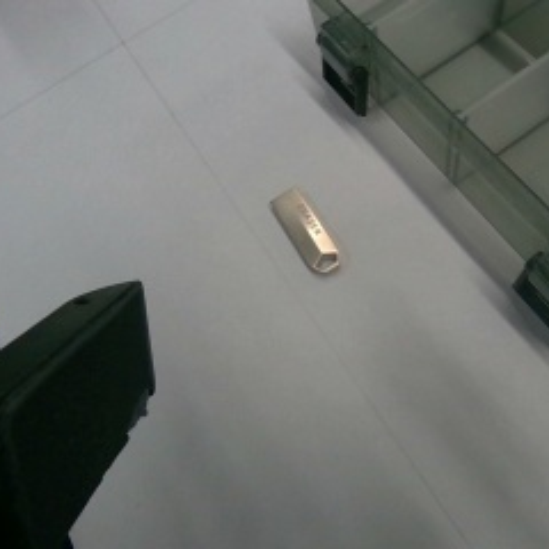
> Depth reading at the stick? No need to be exact. Tell me briefly.
Around 7 inches.
